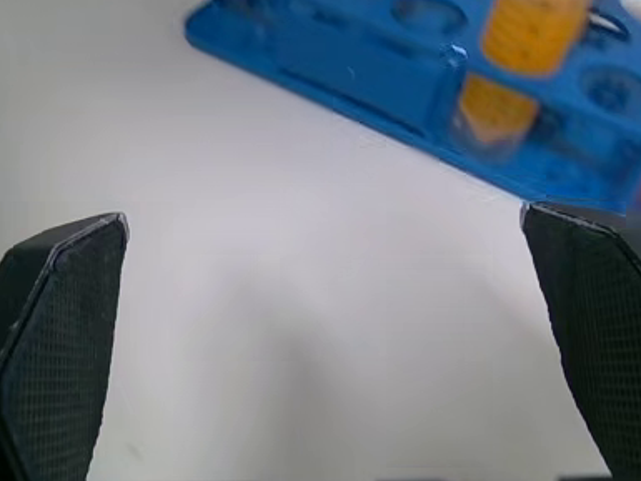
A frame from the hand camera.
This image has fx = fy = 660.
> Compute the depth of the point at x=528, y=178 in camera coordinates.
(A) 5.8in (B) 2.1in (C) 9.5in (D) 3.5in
(C) 9.5in
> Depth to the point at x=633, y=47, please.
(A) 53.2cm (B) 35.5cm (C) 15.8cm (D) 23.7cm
(D) 23.7cm
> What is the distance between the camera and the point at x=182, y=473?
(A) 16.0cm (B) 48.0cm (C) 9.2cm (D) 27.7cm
(A) 16.0cm
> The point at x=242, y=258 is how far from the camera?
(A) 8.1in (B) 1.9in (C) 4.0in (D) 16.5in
(A) 8.1in
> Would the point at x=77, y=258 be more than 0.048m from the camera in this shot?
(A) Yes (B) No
(A) Yes
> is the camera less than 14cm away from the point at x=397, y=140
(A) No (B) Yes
(A) No
